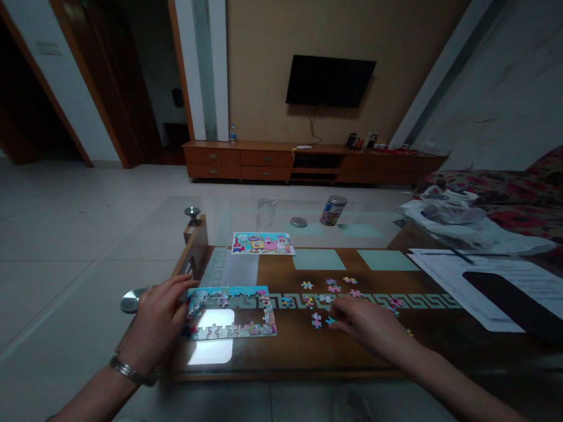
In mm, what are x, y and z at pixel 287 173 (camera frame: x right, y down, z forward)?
(49, -469, 1759)

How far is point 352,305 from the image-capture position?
0.29 meters

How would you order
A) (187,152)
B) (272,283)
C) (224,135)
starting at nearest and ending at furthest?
(272,283) → (187,152) → (224,135)

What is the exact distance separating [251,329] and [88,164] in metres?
2.60

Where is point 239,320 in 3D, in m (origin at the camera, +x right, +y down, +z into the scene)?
(-0.070, 0.242, 0.302)

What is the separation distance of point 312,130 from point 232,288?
2.01 m

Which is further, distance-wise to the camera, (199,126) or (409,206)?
(199,126)

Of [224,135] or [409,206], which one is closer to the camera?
[409,206]

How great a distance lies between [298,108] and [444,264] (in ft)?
6.02

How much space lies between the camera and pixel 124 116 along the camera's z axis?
168.7 centimetres

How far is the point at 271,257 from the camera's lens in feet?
2.74

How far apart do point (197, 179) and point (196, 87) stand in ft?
3.30

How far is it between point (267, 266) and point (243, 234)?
1.177 ft

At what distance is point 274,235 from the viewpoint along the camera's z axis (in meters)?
0.52

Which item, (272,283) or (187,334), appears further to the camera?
(272,283)

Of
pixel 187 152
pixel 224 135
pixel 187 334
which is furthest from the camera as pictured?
pixel 224 135

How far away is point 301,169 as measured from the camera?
5.787 feet

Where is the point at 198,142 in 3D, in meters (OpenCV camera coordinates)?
(-0.813, -0.898, 1.689)

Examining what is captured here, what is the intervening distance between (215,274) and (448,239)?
2.643ft

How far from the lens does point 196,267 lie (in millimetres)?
643

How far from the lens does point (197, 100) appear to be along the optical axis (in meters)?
1.46

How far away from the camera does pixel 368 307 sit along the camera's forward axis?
0.29 metres

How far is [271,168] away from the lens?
66.43 inches
